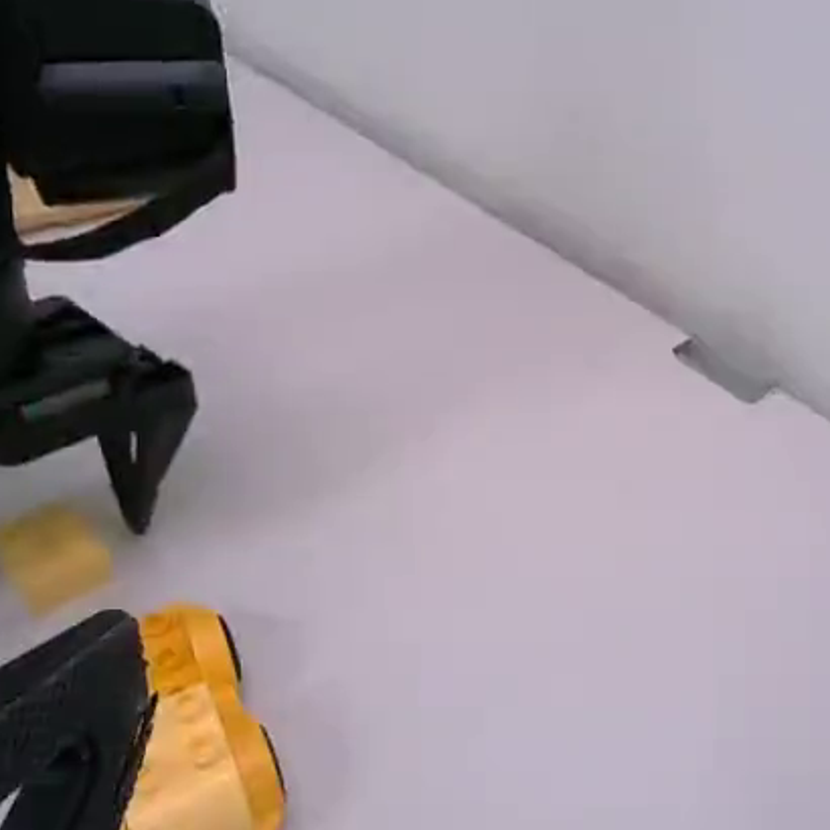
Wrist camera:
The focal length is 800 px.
how far left or right do the fingers have to go to be in line with the yellow block at (53, 557)
(Unit: centimeters) Number only. Use signs: + is right. -> -18.5
From the fingertips, how far forward (along the gripper axis) is the yellow block at (53, 557), in centimeters? Number only. -> 17.3
